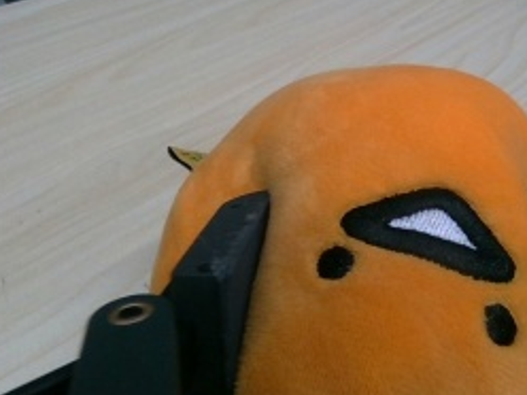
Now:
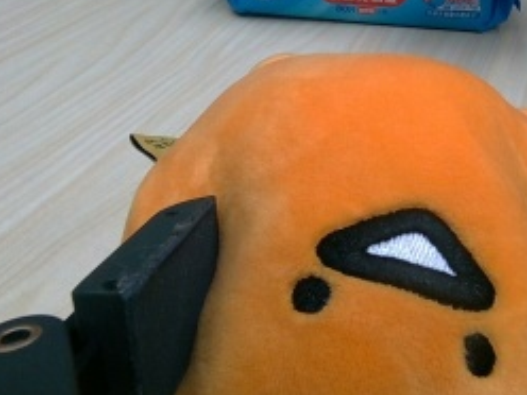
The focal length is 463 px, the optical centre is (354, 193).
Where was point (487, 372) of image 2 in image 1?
moved
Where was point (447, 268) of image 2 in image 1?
moved
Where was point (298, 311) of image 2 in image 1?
moved
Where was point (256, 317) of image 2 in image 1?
moved
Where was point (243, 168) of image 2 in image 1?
moved
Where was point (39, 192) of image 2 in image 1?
hidden
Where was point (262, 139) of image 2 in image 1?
moved
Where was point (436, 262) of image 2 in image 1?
moved
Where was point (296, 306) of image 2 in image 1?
moved
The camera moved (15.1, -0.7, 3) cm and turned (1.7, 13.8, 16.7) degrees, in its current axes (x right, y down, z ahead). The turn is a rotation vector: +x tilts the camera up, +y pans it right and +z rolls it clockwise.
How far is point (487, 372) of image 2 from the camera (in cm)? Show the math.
Same point in image 1: it moved, so can't triangulate
Depth by eye ≈ 7.6 cm
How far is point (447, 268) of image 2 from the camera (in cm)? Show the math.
Same point in image 1: it moved, so can't triangulate
Depth by eye ≈ 8.1 cm
